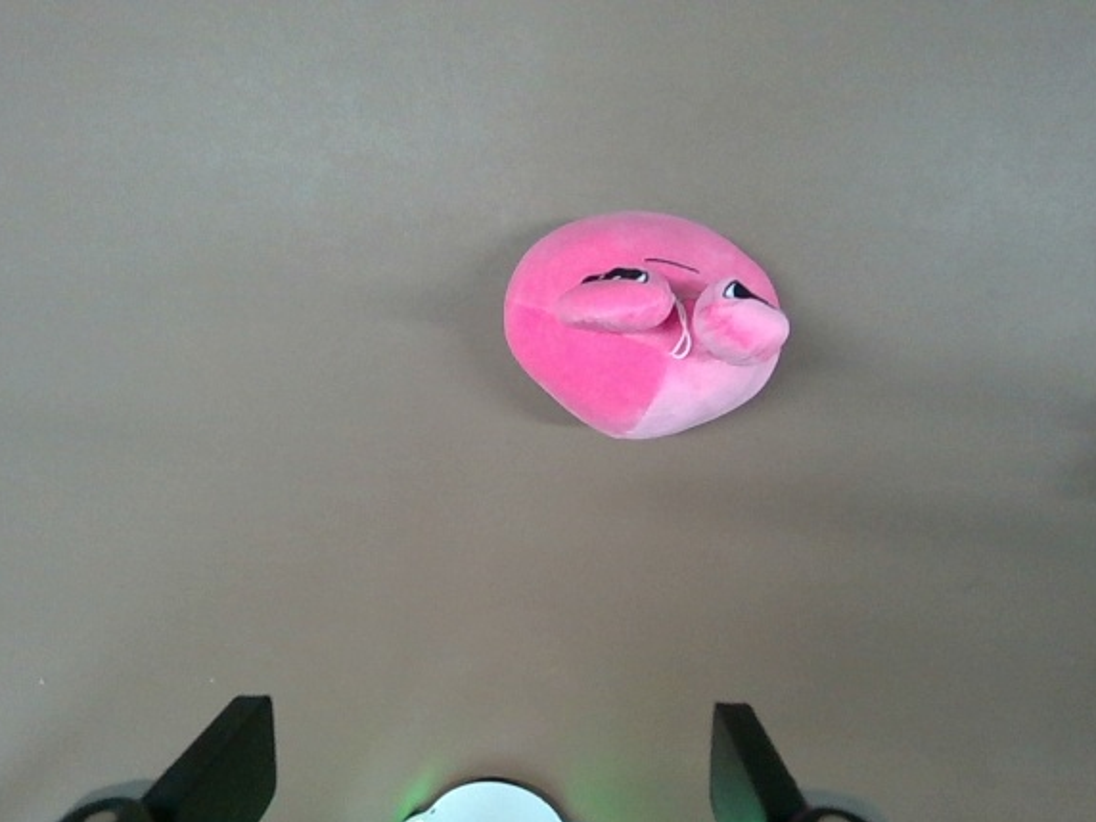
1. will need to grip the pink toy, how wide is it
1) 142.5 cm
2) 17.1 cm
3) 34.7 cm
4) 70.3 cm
2
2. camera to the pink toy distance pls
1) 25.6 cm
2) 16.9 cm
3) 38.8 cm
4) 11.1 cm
3
